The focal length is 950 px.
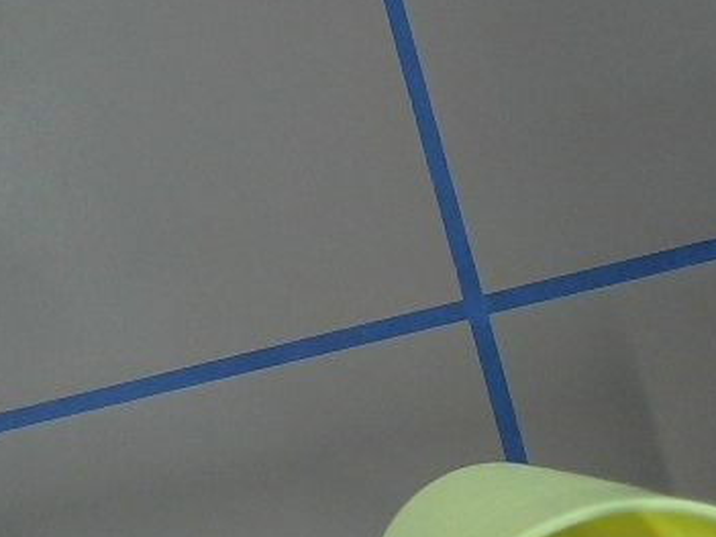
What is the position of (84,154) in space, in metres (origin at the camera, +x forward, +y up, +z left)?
(0.516, 0.063, 0.151)

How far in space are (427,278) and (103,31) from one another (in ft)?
0.749

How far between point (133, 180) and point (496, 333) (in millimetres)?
209

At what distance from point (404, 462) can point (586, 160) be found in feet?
0.571

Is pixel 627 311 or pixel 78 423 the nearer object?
pixel 627 311

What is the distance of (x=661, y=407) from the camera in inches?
18.12

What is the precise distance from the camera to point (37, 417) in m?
0.509

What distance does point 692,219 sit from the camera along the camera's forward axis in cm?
46.4

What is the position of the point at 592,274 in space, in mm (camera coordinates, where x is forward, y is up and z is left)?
(470, -3, -114)

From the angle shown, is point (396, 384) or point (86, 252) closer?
point (396, 384)

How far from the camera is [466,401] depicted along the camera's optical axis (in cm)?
47.4

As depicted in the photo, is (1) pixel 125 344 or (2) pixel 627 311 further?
(1) pixel 125 344

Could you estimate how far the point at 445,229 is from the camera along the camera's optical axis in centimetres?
48.2

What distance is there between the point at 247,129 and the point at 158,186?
0.058 metres

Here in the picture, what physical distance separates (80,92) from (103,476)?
0.208m

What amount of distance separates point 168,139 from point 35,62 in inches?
3.71

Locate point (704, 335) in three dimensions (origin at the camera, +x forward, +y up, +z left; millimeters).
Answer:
(460, -31, -163)

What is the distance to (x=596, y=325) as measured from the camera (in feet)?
1.534

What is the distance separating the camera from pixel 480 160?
482mm

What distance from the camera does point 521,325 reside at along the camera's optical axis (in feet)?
1.552

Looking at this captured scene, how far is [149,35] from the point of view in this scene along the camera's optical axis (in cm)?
51.5
